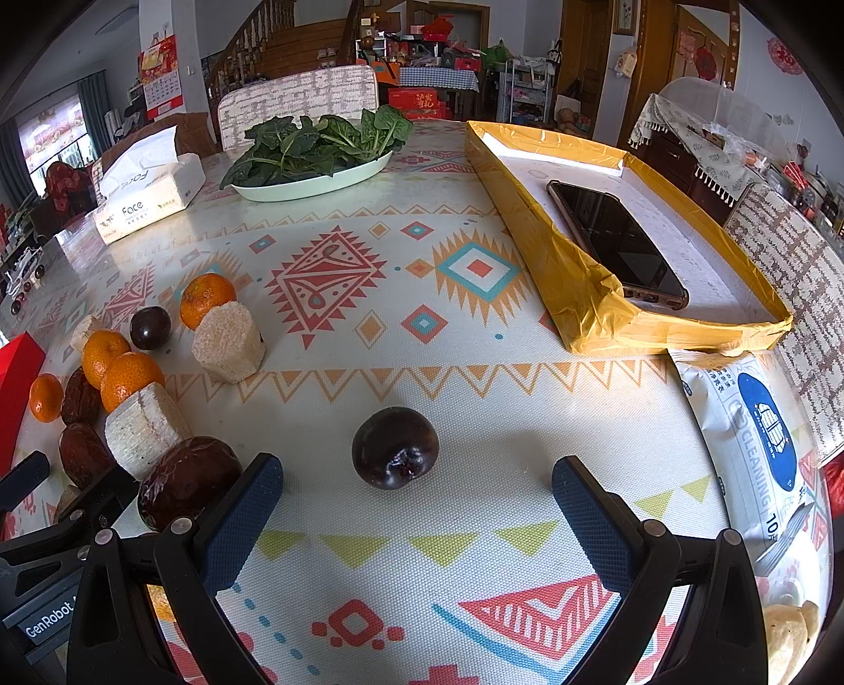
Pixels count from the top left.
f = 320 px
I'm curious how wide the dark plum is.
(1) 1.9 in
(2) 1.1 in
(2) 1.1 in
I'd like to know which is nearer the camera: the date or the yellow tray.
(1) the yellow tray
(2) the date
(2) the date
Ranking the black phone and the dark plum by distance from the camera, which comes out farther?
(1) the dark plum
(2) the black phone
(2) the black phone
